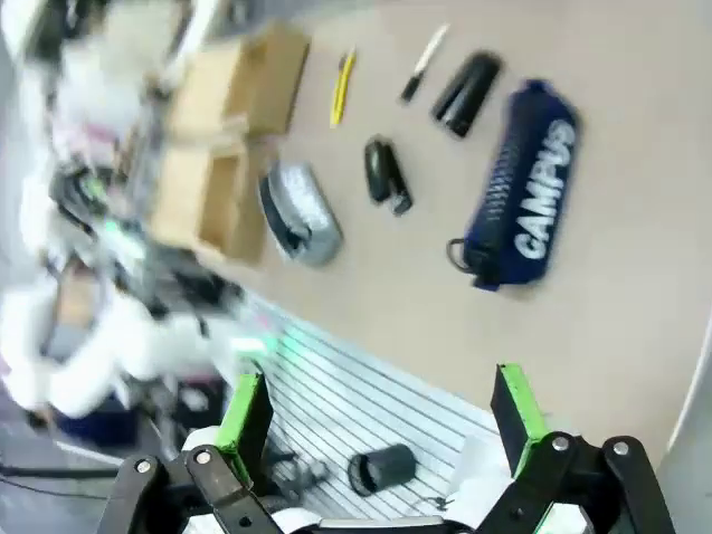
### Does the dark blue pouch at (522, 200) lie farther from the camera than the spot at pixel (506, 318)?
Nope.

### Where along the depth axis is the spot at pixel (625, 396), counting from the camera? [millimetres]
The spot at pixel (625, 396) sits about 321 millimetres away.

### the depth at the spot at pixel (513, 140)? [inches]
14 inches from the camera.

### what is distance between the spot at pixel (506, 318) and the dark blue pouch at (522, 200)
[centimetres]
14 centimetres or so.

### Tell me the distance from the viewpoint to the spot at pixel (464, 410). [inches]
I'd say 24 inches.

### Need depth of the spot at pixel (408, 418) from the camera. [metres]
The depth is 0.69 metres.

